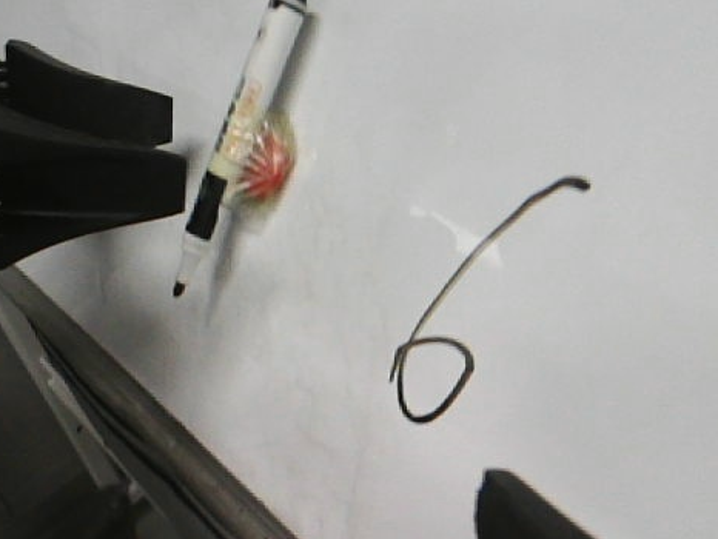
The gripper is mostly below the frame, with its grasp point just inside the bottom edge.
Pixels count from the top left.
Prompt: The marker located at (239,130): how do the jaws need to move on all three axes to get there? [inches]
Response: 1.0 inches left; 1.5 inches up; 9.1 inches forward

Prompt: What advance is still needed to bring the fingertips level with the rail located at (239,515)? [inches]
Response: 7.4 inches

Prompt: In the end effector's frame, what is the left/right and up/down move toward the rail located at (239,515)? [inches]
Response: 1.1 inches left; 4.9 inches down

